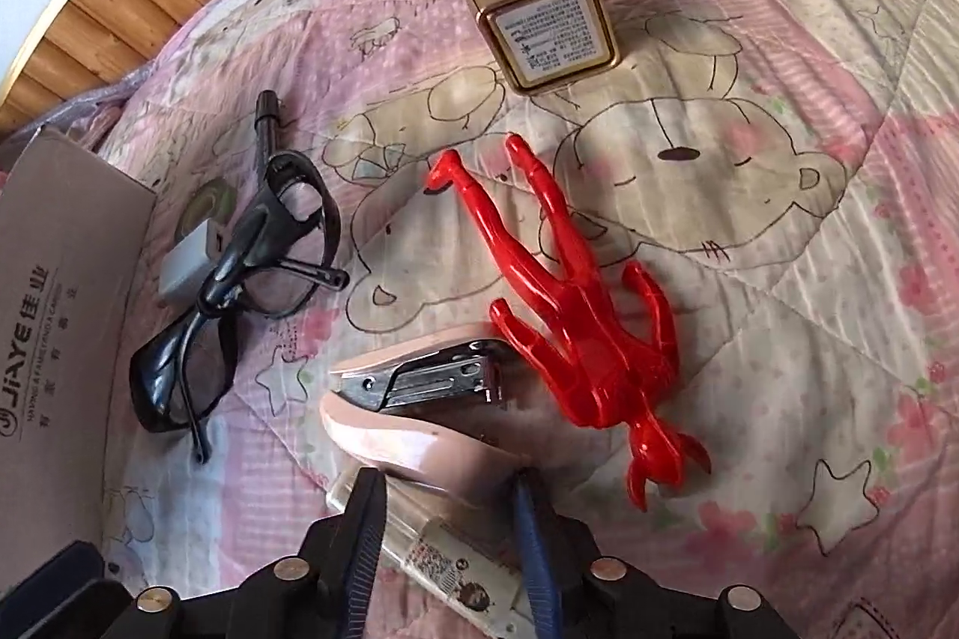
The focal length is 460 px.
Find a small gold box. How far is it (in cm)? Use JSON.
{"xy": [539, 9], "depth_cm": 12.5}
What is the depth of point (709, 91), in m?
0.127
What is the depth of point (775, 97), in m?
0.114
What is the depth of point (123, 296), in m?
0.264
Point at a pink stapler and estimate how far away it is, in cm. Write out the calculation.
Position in the image: (372, 401)
Edge pixels: (407, 341), (437, 488)
Span in the image = √((437 - 407)² + (488 - 341)²) = 150 px
Actual span ≈ 4.1 cm
Distance from the camera = focal length × actual span / span in the image = 460 × 4.1 / 150 = 12.6 cm
